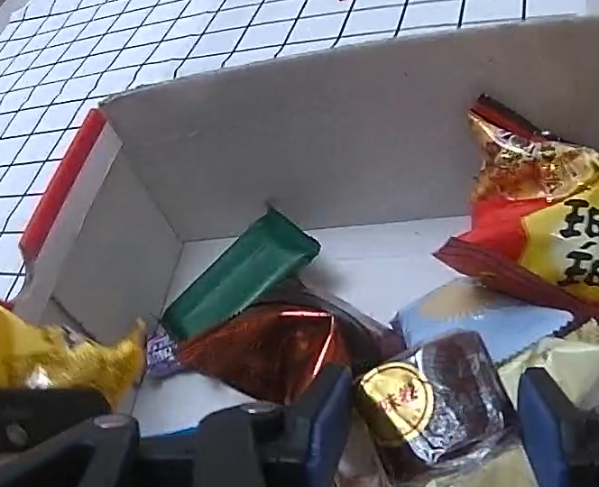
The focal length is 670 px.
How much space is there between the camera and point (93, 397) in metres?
0.184

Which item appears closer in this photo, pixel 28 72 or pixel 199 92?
pixel 199 92

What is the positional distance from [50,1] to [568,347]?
2.548 feet

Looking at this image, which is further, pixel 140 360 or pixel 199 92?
pixel 199 92

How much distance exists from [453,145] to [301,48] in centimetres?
23.8

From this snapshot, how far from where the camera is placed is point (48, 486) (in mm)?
83

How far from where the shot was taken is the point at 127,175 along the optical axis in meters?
0.353

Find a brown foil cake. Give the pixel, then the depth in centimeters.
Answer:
(443,408), 12.8 centimeters

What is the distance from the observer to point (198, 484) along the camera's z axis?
0.254 ft

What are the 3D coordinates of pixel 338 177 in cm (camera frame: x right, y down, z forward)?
(2.0, -3.3, 33.9)

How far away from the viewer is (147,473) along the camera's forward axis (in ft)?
0.300

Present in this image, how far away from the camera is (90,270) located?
0.316 meters

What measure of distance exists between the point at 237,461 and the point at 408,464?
56 millimetres

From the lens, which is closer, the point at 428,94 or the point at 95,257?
the point at 428,94

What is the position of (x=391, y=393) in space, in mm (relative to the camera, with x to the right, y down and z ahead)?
(18, 31, 133)

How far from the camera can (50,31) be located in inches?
28.81

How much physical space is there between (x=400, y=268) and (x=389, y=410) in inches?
8.19

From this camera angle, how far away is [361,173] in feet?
1.098
